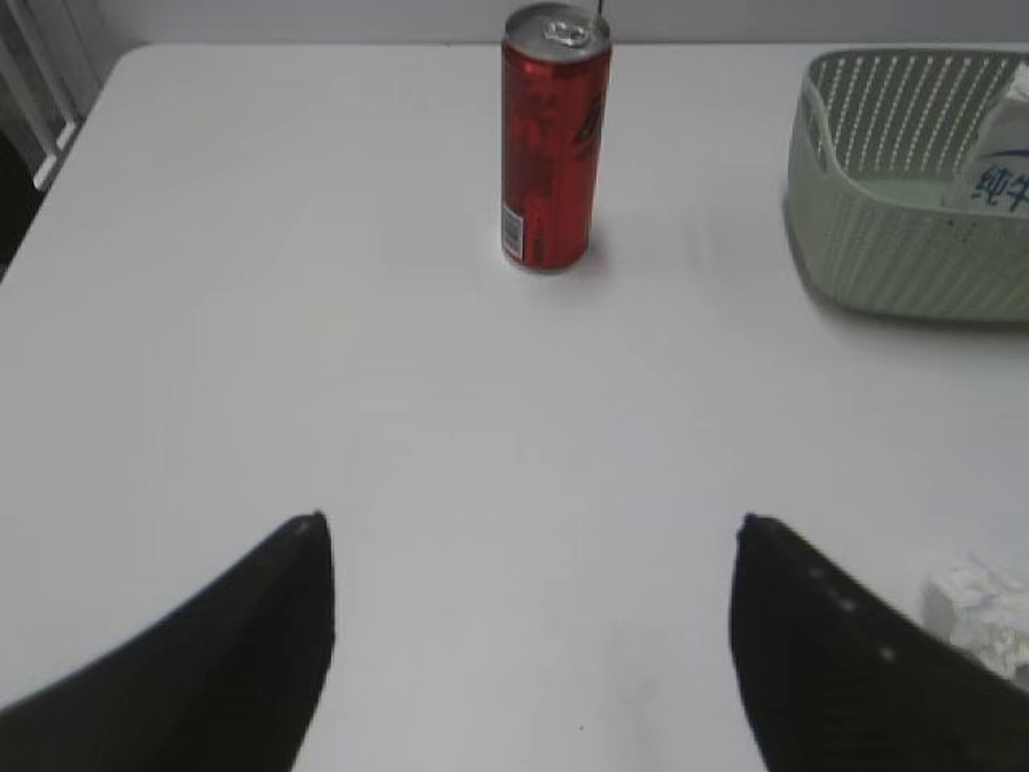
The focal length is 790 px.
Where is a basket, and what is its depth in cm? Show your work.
Pixel: (888, 116)
Edges: (907, 50), (907, 316)
Apparent size = 316 - 50 = 266 px
Real size ≈ 17.1 cm
Distance from the camera = focal length · real size / apparent size = 790 · 17.1 / 266 = 50.8 cm
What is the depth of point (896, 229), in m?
0.410
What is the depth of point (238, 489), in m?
0.410
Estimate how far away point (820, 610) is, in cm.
9.0
